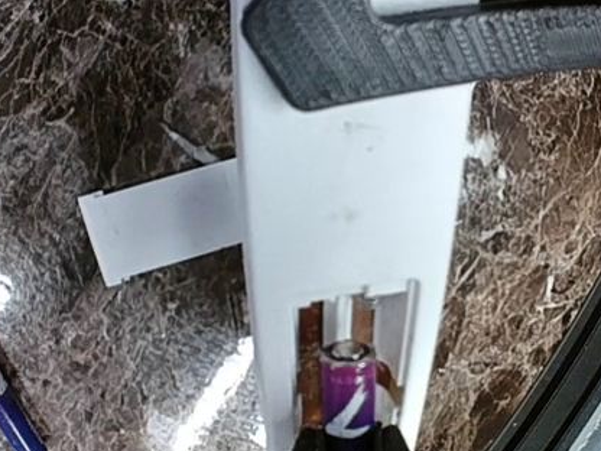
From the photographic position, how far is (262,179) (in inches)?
2.79

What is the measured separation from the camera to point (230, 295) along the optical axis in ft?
0.488

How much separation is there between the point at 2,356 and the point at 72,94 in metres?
0.082

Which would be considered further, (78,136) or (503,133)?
(503,133)

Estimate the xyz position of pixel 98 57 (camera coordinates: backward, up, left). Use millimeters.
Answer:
(-124, 45, 56)

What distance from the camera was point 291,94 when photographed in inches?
2.36

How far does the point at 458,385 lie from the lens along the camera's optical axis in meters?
0.181

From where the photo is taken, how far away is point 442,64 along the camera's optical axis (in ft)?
0.193

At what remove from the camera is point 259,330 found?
0.277 feet

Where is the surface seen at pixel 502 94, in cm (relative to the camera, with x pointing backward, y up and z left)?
(-16.1, 4.6, -7.1)

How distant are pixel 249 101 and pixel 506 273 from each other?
145 millimetres

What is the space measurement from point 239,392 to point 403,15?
0.430 ft

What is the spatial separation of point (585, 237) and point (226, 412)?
0.159 meters

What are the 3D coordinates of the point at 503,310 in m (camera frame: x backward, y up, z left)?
(-0.180, -0.034, -0.078)

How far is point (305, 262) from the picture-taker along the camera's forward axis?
7.9 centimetres

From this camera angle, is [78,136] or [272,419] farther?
[78,136]

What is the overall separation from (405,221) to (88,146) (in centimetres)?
9.4

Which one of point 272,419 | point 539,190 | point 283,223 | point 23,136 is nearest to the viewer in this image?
point 283,223

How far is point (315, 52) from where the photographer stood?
0.188 feet

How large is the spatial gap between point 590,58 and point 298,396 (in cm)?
7.9

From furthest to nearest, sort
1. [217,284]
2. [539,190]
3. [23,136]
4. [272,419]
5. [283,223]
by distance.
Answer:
[539,190] > [217,284] > [23,136] > [272,419] > [283,223]

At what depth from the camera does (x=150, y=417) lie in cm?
14.9

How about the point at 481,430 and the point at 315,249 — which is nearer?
the point at 315,249
